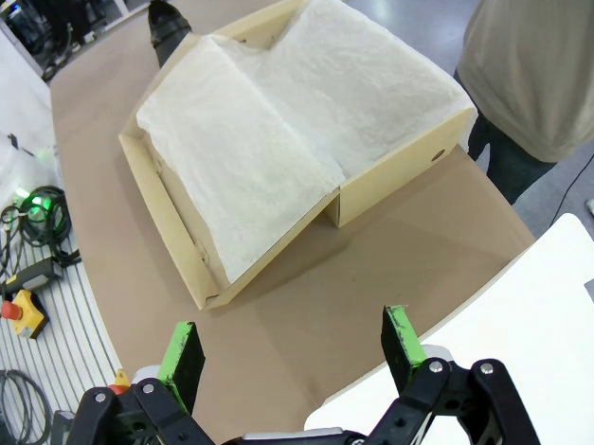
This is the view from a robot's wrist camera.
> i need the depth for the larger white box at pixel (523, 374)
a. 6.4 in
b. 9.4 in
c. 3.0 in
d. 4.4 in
b
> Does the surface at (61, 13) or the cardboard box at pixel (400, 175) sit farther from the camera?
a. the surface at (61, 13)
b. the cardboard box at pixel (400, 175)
a
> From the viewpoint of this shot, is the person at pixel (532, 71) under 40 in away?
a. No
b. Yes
b
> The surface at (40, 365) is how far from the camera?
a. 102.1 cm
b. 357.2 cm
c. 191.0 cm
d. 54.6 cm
d
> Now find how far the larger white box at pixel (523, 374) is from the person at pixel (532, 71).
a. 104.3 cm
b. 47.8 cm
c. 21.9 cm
b
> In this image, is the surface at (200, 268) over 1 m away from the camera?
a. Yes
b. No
b
